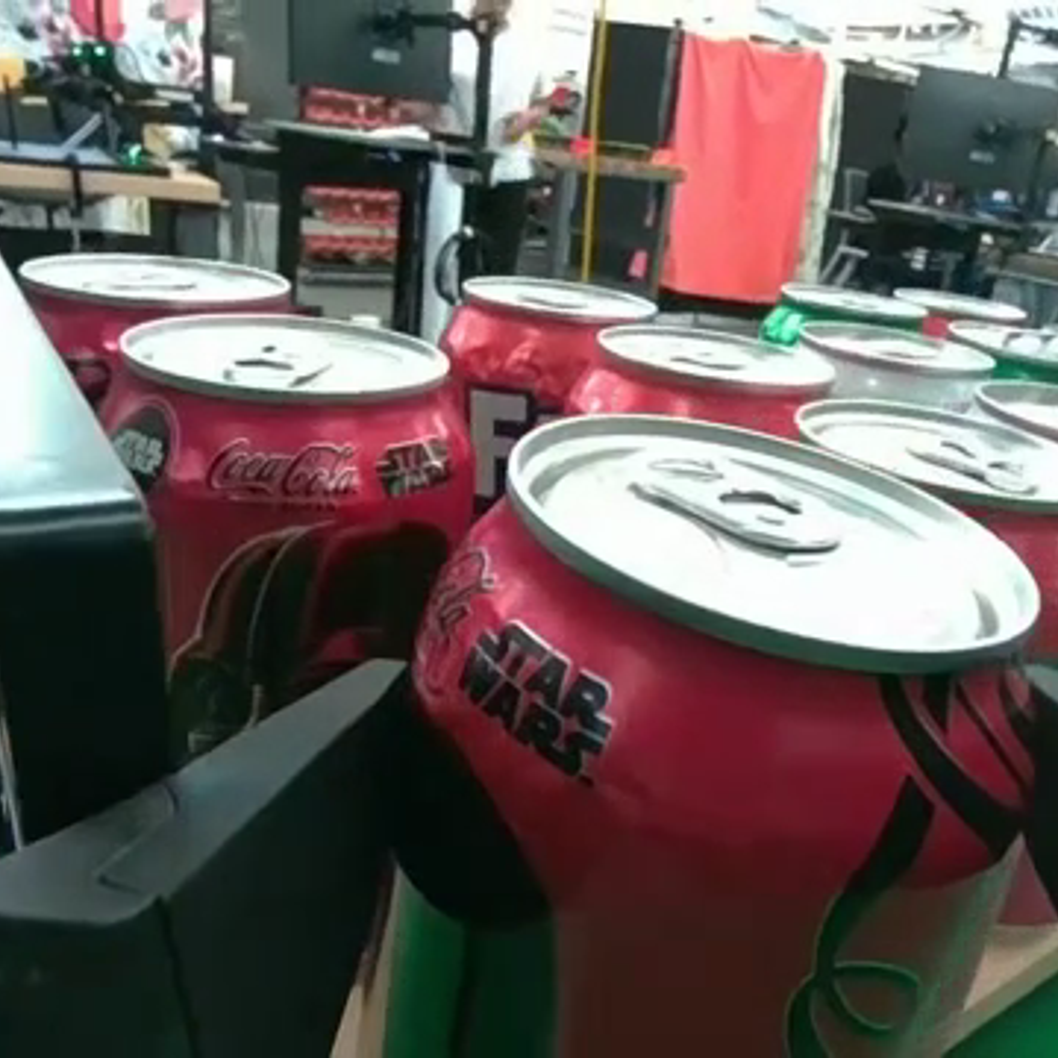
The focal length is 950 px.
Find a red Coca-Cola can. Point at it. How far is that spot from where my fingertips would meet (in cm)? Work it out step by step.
Where the fingertips would meet: at (707, 703), depth: about 11.0 cm
Red Coca-Cola can: at (733, 733), depth: about 7.3 cm
Ahead = object depth - fingertip depth = 7.3 - 11.0 = -3.7 cm
Right of the fingertips: about -0.1 cm
Down from the fingertips: about -0.4 cm
Distance = sqrt(ahead^2 + right^2 + down^2) = sqrt((-3.7)^2 + (-0.1)^2 + (-0.4)^2) = 3.7 cm
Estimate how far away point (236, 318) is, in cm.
17.8
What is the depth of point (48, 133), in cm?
269.8
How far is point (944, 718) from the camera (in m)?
0.079
